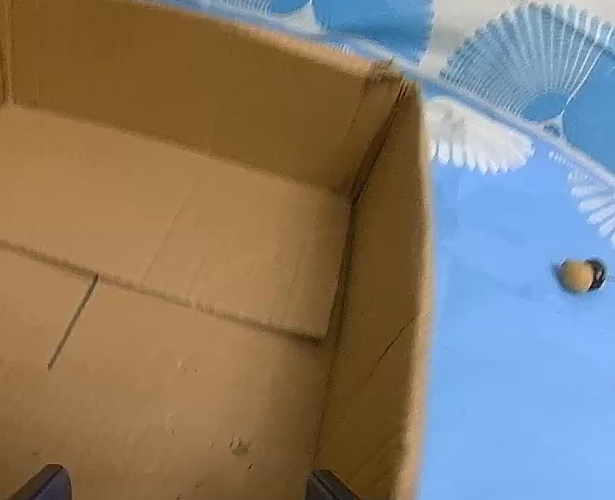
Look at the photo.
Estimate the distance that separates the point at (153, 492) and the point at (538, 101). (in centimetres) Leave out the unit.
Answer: 55.9
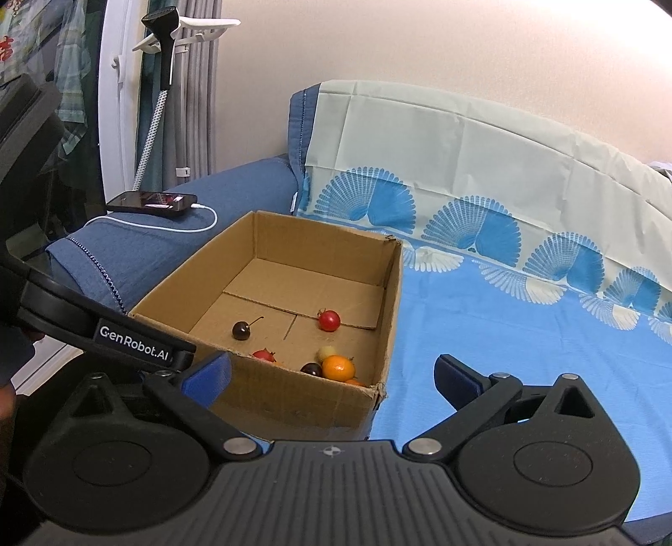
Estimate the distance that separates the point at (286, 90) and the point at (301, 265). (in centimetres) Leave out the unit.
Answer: 70.7
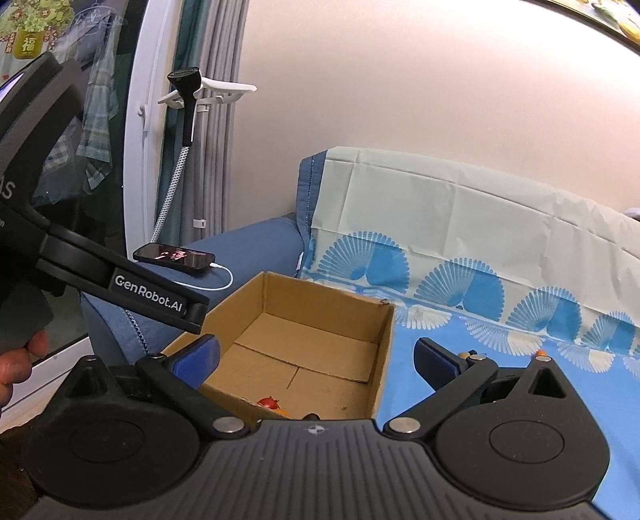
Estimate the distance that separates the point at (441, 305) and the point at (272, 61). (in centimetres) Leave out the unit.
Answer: 109.8
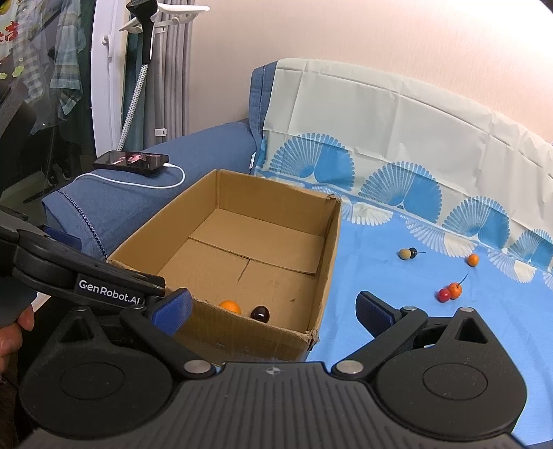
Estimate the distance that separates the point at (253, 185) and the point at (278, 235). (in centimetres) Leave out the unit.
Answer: 12.1
